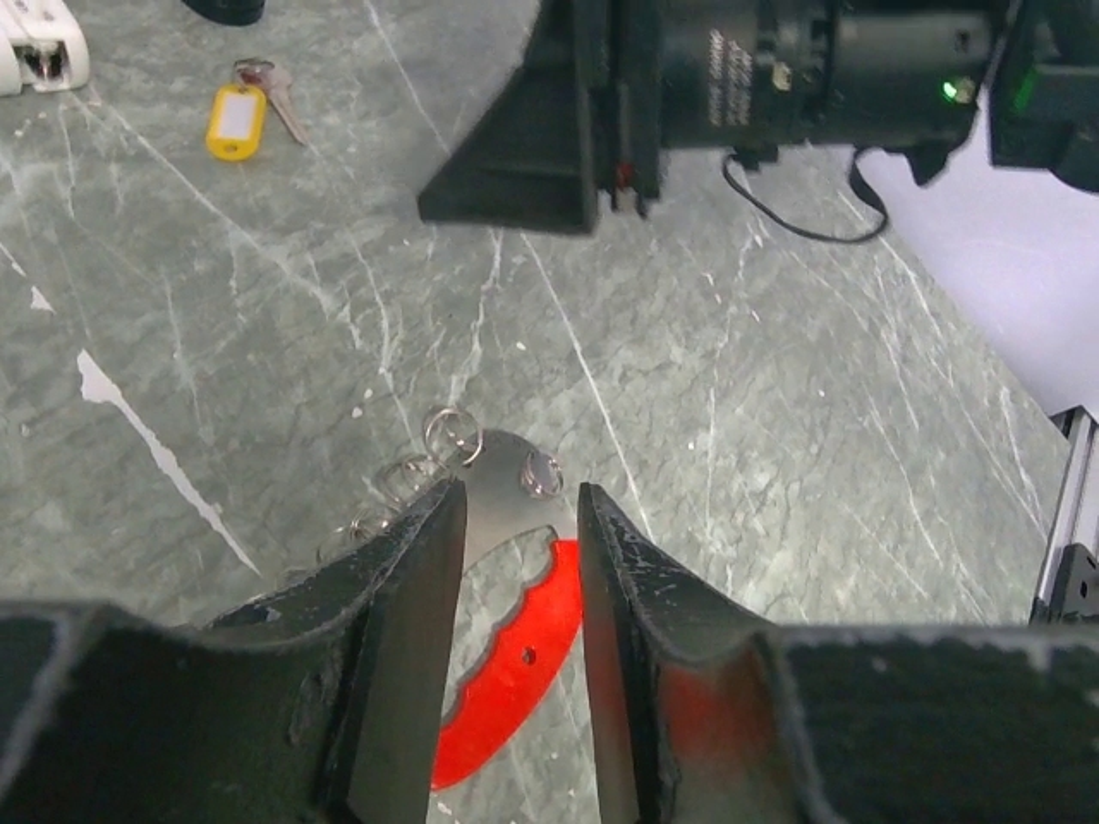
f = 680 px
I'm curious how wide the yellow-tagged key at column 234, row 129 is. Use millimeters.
~21 mm
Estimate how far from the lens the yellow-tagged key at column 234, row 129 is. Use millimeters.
~300 mm
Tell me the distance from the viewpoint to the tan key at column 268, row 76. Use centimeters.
~32.8 cm
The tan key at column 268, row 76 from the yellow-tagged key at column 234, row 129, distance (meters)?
~0.048 m
